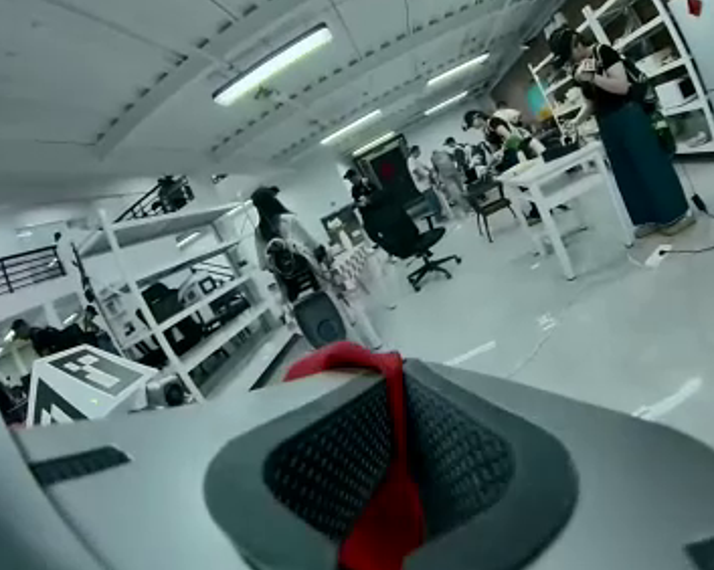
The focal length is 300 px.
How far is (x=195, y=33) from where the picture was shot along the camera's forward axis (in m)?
1.682

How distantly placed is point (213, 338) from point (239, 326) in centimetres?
26.4

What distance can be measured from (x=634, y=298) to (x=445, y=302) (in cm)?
149.8

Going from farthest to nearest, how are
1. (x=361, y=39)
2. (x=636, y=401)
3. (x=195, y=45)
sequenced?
1. (x=361, y=39)
2. (x=195, y=45)
3. (x=636, y=401)

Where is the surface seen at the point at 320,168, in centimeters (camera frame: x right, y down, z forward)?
(-64.0, -189.5, 482.1)

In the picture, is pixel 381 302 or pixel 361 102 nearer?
pixel 381 302

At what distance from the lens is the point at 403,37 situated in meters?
2.974

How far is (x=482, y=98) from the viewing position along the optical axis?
156.26 inches

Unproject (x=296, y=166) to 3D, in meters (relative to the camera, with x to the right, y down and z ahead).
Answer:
(-1.091, -1.998, 5.007)

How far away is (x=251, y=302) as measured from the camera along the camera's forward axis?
4.063 meters

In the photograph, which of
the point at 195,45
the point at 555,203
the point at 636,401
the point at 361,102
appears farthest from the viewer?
the point at 361,102

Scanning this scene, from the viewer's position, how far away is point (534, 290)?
1890 millimetres

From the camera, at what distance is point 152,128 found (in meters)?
2.681

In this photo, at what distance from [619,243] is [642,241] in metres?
0.170

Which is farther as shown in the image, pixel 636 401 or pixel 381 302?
pixel 381 302

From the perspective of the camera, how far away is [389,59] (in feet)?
10.195

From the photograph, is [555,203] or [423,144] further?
[423,144]

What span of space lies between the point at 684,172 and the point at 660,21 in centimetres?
138.8

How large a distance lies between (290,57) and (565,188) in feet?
7.514

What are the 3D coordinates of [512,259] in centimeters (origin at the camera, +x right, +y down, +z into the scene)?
(138.8, -18.8, 251.7)

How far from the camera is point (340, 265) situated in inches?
93.90

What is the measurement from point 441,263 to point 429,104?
9.050 ft

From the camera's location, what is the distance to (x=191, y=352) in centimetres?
271.8
